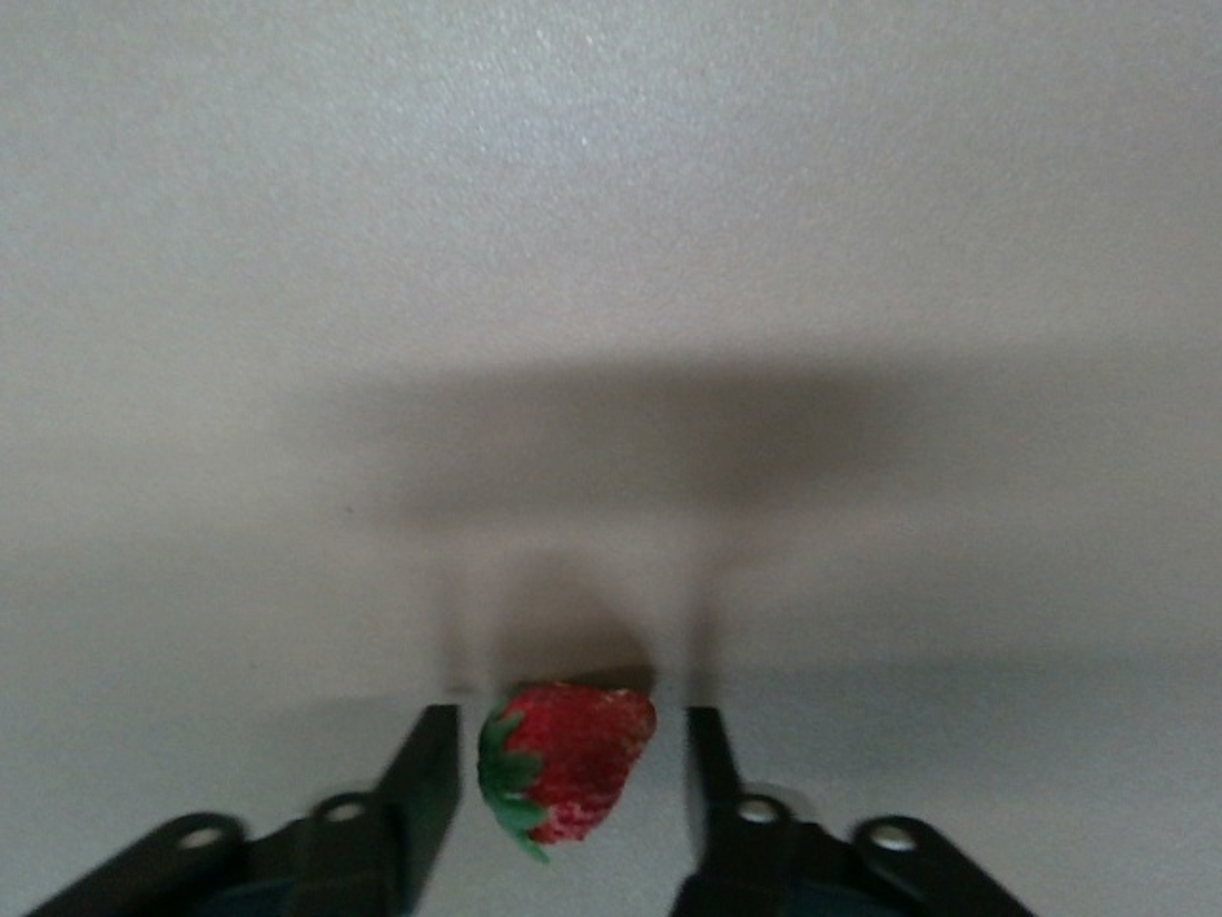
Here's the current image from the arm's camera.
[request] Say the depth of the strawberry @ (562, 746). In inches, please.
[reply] 5.2in
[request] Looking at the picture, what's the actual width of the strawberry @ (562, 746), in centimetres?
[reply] 3.3cm
